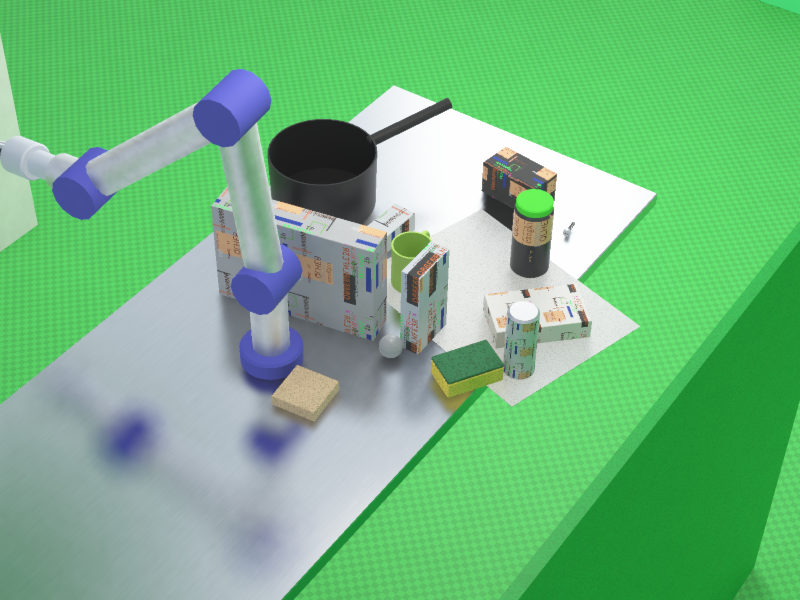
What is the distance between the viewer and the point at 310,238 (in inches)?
97.32

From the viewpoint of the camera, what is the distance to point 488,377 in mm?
2481

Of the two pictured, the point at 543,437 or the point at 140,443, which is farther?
the point at 543,437

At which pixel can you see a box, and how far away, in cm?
(424, 297), 247.4 cm

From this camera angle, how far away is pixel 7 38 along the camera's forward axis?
483.0 centimetres

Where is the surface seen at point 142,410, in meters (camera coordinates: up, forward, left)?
(-0.178, 2.447, 0.414)

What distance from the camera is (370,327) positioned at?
8.368 feet

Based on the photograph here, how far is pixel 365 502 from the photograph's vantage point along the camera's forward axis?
2312mm

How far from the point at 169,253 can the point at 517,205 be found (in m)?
1.686

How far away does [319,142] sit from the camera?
287.1 cm

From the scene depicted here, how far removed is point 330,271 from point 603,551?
26.37 inches

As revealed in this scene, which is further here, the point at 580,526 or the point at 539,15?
the point at 539,15

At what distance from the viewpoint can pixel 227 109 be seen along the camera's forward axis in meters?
2.156

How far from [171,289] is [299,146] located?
15.66 inches

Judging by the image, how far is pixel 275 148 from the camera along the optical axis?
2.809m

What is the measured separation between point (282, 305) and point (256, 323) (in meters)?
0.055

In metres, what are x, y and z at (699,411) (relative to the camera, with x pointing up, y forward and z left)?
(-0.168, 2.294, -0.451)
